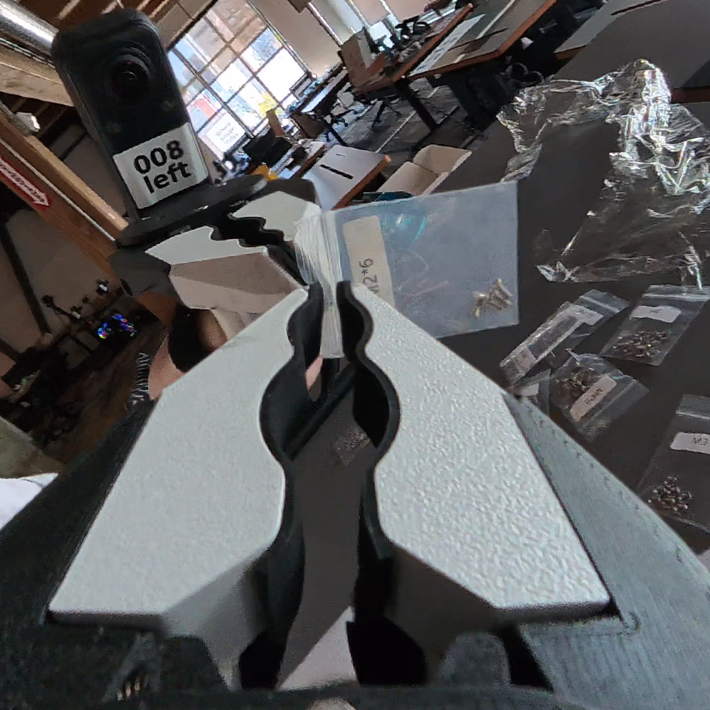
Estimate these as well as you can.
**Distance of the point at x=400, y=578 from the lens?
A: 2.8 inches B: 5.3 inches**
A

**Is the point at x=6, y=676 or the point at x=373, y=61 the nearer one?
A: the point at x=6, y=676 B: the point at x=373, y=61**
A

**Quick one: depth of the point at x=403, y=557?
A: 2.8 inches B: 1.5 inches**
A

